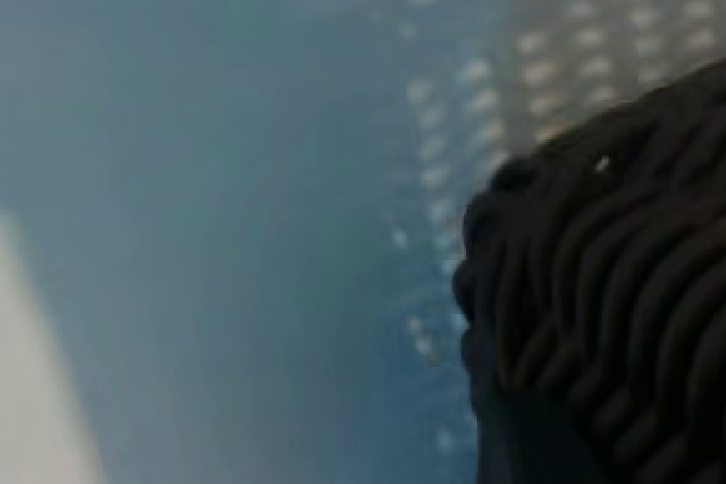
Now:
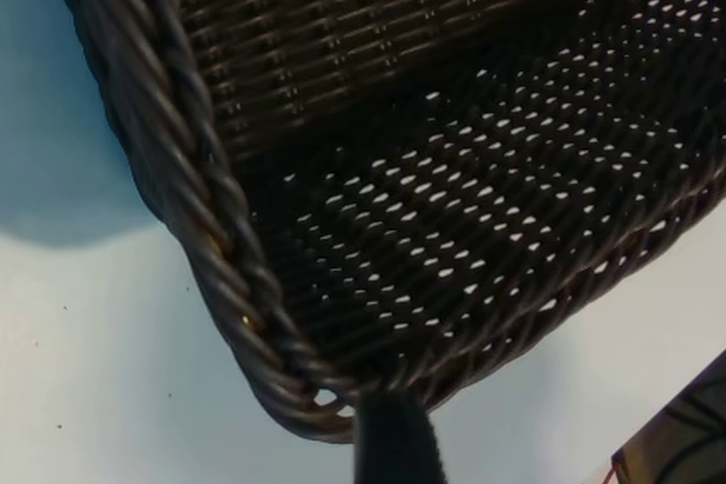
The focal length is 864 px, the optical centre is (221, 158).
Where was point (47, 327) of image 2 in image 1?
out of view
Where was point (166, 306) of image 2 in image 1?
out of view
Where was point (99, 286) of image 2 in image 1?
out of view
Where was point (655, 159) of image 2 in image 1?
out of view
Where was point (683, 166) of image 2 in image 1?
out of view
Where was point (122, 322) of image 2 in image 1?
out of view
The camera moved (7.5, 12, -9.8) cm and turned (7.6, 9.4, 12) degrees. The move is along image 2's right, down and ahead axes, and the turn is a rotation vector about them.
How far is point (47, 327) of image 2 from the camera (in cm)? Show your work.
In image 1: out of view, so can't triangulate
Depth ≈ 20.0 cm
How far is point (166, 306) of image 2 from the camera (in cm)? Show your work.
In image 1: out of view, so can't triangulate
Depth ≈ 21.8 cm
